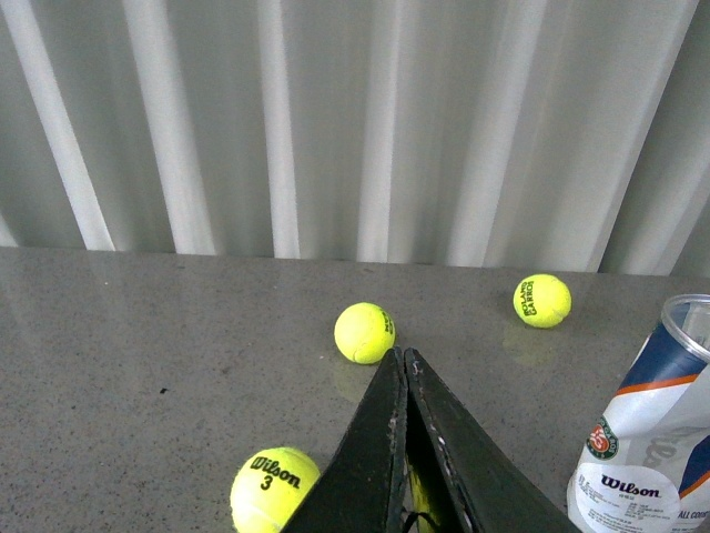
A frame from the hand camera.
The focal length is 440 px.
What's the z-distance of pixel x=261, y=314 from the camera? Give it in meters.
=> 0.574
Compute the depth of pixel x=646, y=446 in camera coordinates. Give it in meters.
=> 0.278
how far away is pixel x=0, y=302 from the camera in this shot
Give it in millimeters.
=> 568
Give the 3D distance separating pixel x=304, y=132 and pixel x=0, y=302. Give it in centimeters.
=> 45.4
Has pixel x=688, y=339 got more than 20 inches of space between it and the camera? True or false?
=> false
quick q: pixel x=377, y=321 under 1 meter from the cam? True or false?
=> true
